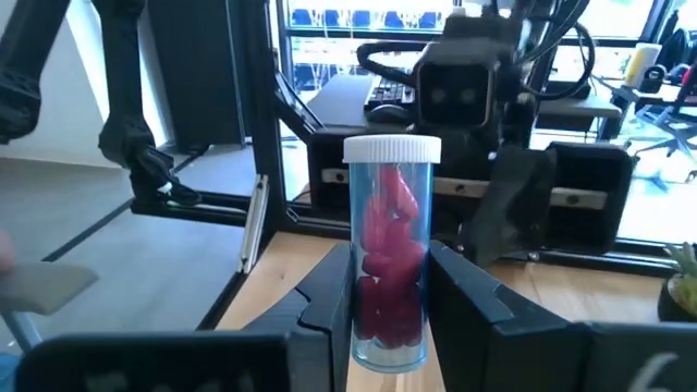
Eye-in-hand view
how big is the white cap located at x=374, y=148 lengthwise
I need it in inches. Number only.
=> 1.0
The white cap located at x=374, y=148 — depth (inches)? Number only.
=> 3.6
